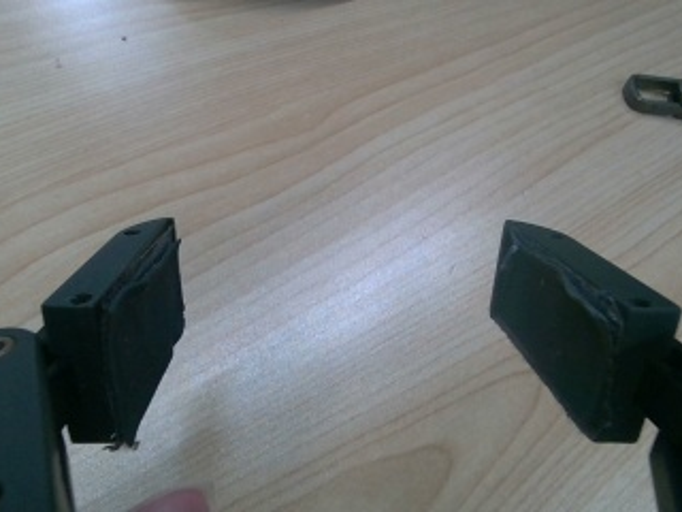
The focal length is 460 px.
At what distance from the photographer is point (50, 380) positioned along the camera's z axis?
6.8 cm

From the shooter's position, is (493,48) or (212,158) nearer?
(212,158)

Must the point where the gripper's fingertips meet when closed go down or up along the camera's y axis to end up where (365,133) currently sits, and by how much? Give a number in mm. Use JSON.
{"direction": "up", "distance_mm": 46}

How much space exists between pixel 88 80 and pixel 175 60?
0.125 feet

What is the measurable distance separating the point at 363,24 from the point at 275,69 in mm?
59

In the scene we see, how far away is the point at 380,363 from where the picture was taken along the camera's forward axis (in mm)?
140

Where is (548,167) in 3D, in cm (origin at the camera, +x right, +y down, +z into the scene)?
(8.5, -3.6, 19.6)

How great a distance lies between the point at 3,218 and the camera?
0.15 meters

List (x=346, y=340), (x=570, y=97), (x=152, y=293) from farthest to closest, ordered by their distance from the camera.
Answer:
(x=570, y=97) → (x=346, y=340) → (x=152, y=293)

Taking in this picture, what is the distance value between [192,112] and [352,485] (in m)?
0.15

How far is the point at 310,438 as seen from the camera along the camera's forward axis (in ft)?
0.41

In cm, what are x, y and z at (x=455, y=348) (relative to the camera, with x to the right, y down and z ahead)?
(3.5, 2.9, 14.6)

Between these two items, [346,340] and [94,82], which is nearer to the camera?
[346,340]

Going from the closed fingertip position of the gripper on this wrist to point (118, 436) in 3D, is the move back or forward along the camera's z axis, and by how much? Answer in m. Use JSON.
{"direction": "back", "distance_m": 0.033}

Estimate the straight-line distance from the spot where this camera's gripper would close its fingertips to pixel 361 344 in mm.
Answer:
48

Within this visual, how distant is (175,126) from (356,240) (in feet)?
0.28

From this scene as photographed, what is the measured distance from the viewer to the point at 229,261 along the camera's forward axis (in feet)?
0.50

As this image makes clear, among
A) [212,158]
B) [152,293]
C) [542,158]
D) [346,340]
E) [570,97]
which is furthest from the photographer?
[570,97]

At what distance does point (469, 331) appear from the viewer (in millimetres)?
150

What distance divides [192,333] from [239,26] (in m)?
0.16

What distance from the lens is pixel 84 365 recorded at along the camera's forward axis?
0.07m

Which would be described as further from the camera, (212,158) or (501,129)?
(501,129)

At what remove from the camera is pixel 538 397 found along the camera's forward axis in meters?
0.14

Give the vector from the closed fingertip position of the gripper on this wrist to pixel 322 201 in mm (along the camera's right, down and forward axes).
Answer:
(-4, -15, 62)

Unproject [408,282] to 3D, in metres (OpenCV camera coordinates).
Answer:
(0.022, 0.009, 0.157)

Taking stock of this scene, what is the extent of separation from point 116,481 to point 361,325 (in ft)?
0.26

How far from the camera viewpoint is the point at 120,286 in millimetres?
76
